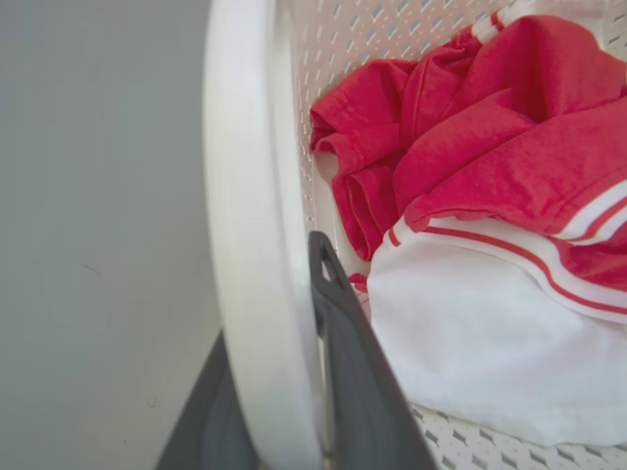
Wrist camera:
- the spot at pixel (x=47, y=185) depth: 19 cm
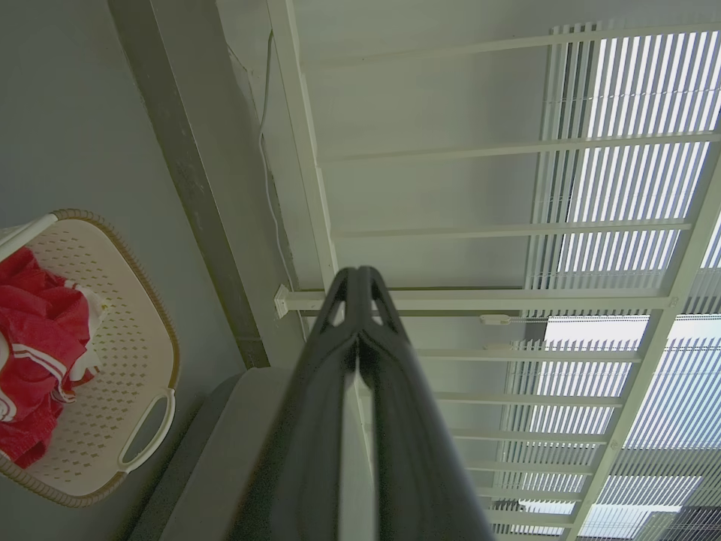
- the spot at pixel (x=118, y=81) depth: 56 cm
